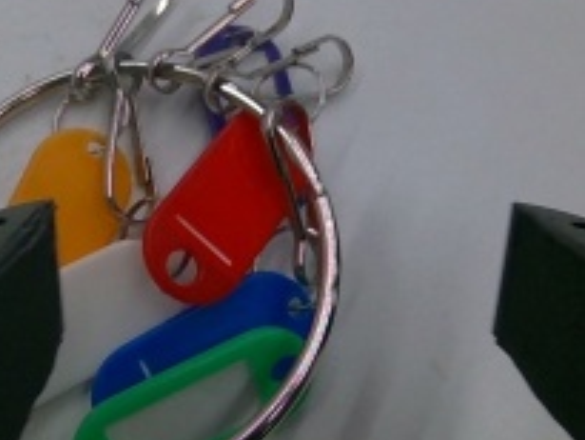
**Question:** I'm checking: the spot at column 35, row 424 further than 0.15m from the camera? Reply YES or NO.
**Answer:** NO.

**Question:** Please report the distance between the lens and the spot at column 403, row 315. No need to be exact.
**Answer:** As far as I can tell, the spot at column 403, row 315 is 0.14m from the camera.

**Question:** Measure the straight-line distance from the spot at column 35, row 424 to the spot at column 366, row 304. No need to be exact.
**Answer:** The spot at column 35, row 424 and the spot at column 366, row 304 sit about 0.07m from each other.

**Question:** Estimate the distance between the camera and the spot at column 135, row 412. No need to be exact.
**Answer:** Along the camera's viewing axis, the spot at column 135, row 412 is 0.11m out.

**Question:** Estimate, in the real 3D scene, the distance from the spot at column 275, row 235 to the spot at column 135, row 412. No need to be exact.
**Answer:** The spot at column 135, row 412 lies at a distance from the spot at column 275, row 235 of about 0.04m.

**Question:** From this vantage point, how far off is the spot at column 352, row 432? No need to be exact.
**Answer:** The spot at column 352, row 432 appears at a camera distance of 0.13m.

